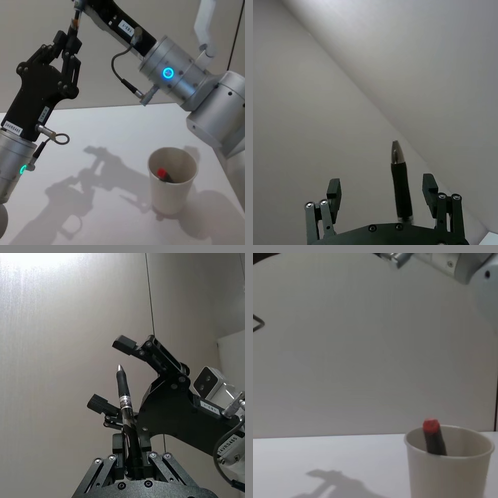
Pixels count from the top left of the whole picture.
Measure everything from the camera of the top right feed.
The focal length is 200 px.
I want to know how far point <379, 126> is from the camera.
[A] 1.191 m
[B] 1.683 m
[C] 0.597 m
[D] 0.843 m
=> D
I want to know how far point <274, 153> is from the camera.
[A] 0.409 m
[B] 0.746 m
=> B
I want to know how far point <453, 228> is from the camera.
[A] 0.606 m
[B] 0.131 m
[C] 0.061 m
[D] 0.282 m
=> B
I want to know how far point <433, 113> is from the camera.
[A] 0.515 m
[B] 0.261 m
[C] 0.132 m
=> A
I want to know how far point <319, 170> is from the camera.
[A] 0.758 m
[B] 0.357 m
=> A
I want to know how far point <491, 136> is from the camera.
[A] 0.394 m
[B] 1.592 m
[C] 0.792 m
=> A
